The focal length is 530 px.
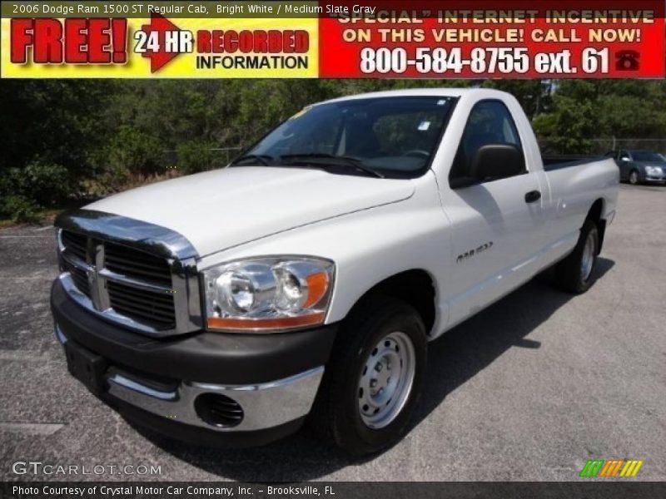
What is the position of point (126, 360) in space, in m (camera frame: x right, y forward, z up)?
(-0.88, 2.28, -0.48)

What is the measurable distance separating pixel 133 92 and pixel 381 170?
33640 mm

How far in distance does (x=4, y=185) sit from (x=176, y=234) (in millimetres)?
11037

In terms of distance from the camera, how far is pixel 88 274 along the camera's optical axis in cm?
257

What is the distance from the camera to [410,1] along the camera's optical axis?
54.5ft

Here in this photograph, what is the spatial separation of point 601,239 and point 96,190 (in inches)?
536

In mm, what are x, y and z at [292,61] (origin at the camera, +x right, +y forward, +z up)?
(-1214, 15977, 5670)

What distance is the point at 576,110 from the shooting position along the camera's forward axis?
86.2 feet

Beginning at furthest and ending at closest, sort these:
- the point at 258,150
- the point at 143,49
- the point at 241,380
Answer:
1. the point at 143,49
2. the point at 258,150
3. the point at 241,380

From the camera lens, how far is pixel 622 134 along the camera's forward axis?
34.6 meters

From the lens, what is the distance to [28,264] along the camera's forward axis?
680 centimetres

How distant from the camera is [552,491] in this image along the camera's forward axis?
8.14 ft

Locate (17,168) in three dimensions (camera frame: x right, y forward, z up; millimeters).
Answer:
(-7006, 11812, 1805)

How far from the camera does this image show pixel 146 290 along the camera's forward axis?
2.28m

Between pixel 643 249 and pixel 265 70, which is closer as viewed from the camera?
pixel 643 249

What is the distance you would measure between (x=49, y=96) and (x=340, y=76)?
29.2 ft

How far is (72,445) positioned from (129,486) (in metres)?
0.52

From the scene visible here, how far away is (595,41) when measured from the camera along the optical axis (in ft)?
61.5

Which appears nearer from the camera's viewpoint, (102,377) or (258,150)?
(102,377)

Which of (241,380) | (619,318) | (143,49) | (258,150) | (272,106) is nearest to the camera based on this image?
(241,380)

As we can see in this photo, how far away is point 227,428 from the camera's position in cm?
221

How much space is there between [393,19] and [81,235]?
634 inches

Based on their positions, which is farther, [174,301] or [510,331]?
[510,331]
